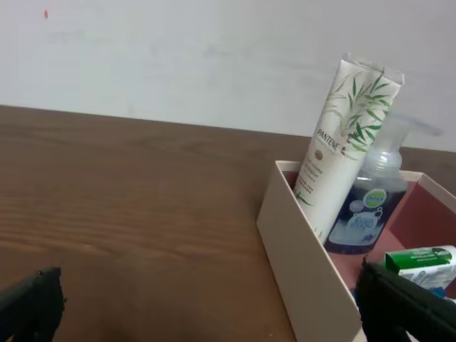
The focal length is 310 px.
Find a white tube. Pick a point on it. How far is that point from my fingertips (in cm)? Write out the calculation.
Where the fingertips would meet: at (200, 281), depth ~ 9.5 cm
White tube: at (367, 85), depth ~ 24.4 cm
Ahead = object depth - fingertip depth = 24.4 - 9.5 = 14.9 cm
Right of the fingertips ~ 13.1 cm
Down from the fingertips ~ -10.3 cm
Distance = sqrt(ahead**2 + right**2 + down**2) = sqrt(14.9**2 + 13.1**2 + (-10.3)**2) = 22.4 cm
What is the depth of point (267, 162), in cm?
53.0
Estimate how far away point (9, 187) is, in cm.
37.6
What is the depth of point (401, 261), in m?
0.280
